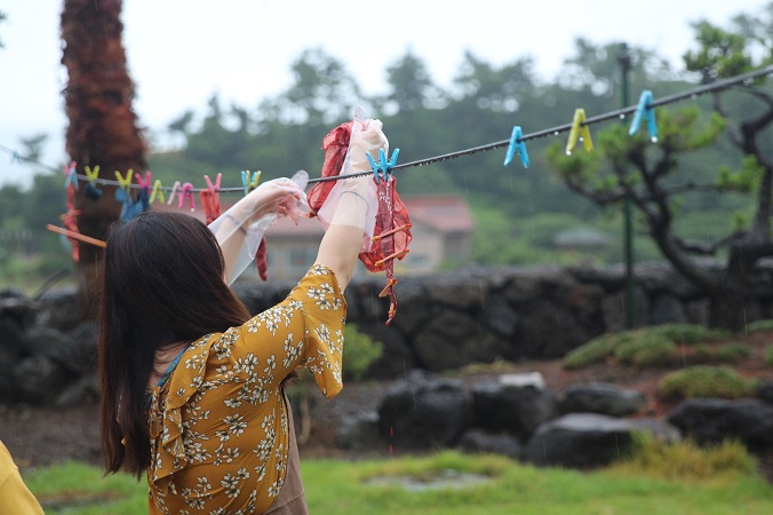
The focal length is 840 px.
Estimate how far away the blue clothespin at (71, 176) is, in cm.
345.5
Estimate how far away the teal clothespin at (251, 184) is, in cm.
277.3
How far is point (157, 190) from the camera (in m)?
3.17
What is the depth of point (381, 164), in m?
2.04
